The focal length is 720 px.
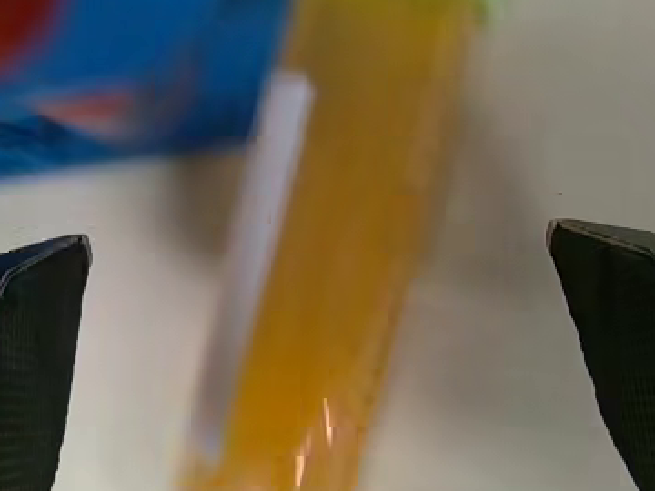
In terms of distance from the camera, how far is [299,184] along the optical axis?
10.6 centimetres

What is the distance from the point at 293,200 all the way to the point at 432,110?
0.98 inches

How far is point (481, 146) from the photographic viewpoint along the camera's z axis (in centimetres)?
12.6

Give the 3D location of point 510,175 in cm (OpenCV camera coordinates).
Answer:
(3.1, -1.2, 12.5)

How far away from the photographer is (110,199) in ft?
0.44

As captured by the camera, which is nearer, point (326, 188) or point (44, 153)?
point (326, 188)

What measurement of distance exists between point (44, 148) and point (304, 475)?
78mm

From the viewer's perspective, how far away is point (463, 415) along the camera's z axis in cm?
11.6

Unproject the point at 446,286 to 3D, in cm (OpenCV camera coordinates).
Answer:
(1.9, 0.7, 12.1)

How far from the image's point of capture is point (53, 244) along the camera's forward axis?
0.298 ft

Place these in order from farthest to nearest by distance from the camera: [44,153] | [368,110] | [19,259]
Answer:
[44,153], [368,110], [19,259]

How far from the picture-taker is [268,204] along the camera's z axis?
10.5cm

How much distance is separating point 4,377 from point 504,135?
89 mm

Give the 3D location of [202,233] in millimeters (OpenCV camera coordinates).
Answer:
(-23, -2, 129)

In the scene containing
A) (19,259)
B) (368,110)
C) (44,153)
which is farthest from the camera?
(44,153)

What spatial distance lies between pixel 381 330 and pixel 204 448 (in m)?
0.03

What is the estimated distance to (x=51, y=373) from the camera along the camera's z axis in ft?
0.28

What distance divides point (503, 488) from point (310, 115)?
0.209ft

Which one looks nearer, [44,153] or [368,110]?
[368,110]

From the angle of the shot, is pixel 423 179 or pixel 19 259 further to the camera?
pixel 423 179

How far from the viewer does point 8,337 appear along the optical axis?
0.07m

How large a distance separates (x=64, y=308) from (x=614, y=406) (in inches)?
2.77

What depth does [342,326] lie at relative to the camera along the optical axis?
110mm
